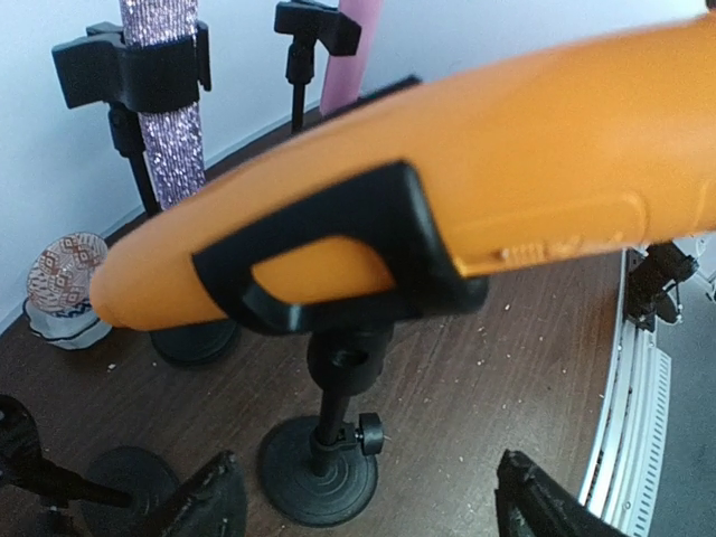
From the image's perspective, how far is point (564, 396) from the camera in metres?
0.421

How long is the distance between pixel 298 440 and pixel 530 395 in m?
0.277

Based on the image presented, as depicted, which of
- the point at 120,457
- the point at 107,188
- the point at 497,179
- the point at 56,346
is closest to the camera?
the point at 497,179

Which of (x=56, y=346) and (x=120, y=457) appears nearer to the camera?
(x=120, y=457)

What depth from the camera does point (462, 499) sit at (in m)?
0.331

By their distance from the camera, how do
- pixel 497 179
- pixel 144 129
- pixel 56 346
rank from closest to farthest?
pixel 497 179 < pixel 144 129 < pixel 56 346

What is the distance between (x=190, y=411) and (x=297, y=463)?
0.124m

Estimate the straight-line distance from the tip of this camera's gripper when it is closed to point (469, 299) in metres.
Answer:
0.063

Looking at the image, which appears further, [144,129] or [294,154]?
[144,129]

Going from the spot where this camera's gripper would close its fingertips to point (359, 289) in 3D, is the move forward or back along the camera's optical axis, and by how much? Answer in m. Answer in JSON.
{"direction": "back", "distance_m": 0.031}

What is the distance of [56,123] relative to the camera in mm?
326

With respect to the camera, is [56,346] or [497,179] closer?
[497,179]

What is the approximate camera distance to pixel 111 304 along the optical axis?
95mm

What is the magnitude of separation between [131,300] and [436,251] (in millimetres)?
83

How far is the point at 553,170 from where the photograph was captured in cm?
4.3

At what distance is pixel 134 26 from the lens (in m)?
0.128

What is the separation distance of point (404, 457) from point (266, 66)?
0.662 metres

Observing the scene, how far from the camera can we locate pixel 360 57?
0.262 m

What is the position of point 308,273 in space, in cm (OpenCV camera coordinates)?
(-1.0, -0.1, 6.1)

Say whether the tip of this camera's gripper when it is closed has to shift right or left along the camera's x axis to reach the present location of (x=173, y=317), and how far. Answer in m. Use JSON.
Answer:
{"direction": "left", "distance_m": 0.050}

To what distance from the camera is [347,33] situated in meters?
0.240

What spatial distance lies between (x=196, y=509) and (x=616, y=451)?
504mm

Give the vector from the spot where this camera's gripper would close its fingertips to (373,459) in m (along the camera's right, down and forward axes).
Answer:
(0.004, 0.120, 0.244)

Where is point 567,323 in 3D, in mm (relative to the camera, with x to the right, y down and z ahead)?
(290, 64, 494)

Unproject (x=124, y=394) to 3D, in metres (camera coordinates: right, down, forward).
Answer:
(-0.263, 0.124, 0.338)

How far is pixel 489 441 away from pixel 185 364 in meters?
0.342

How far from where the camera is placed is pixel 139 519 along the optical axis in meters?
0.251
